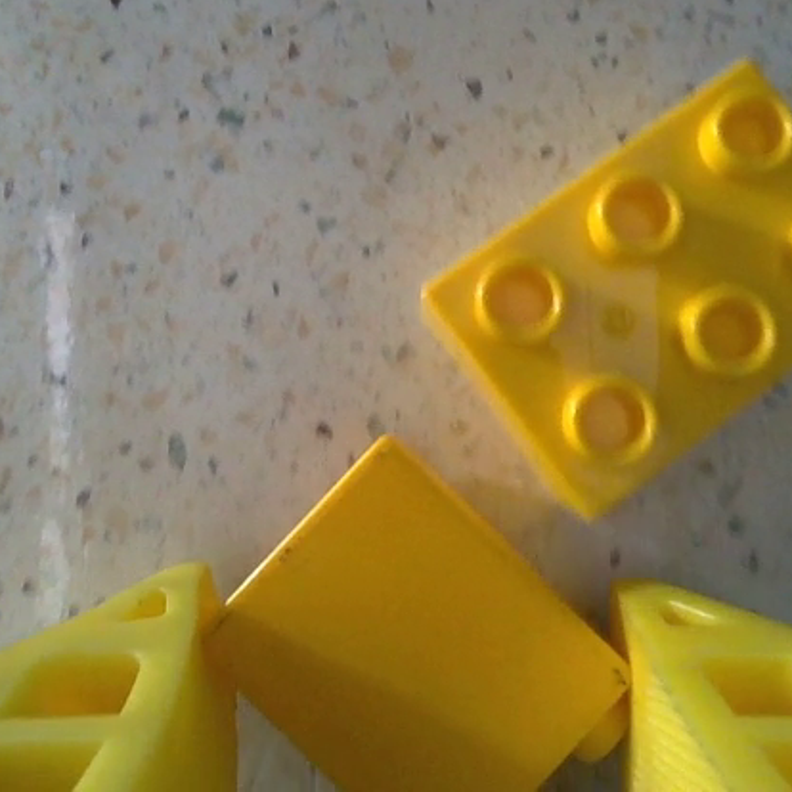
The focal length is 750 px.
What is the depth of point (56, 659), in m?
0.07
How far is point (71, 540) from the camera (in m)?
0.10
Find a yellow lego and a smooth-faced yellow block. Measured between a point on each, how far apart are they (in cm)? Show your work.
Yellow lego: at (651, 299), depth ≈ 8.3 cm
Smooth-faced yellow block: at (393, 638), depth ≈ 8.0 cm
Gap in the image plane ≈ 4.6 cm
Depth gap = 8.3 - 8.0 = 0.3 cm
Total distance = sqrt(gap in the image plane^2 + depth gap^2) = sqrt(4.6^2 + 0.3^2) = 4.6 cm
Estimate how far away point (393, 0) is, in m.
0.11
